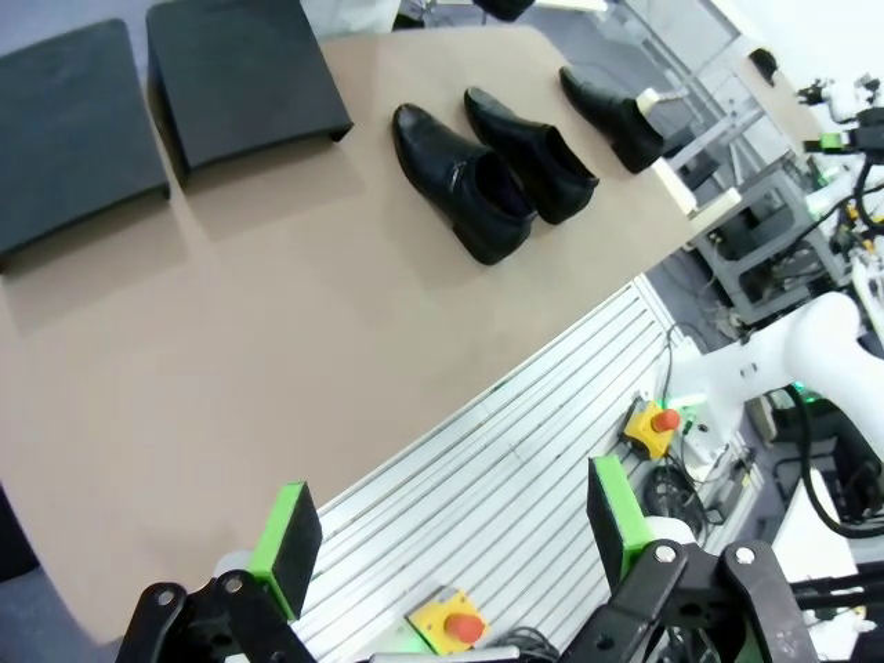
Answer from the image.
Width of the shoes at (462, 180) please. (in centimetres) The shoes at (462, 180): about 10.6 centimetres.
